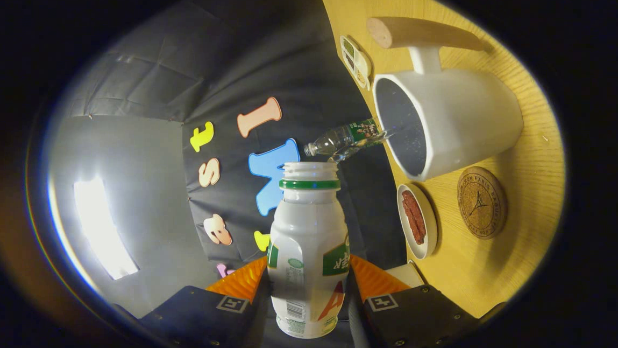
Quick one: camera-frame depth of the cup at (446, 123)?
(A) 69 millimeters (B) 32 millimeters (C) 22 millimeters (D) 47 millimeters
(A) 69 millimeters
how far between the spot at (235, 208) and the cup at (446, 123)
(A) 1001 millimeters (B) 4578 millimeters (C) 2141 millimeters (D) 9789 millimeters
(A) 1001 millimeters
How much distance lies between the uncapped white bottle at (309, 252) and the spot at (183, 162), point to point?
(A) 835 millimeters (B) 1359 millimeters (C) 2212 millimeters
(B) 1359 millimeters
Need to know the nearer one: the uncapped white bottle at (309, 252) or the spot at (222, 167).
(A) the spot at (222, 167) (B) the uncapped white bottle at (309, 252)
(B) the uncapped white bottle at (309, 252)
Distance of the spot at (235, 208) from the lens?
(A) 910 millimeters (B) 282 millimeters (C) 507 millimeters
(A) 910 millimeters
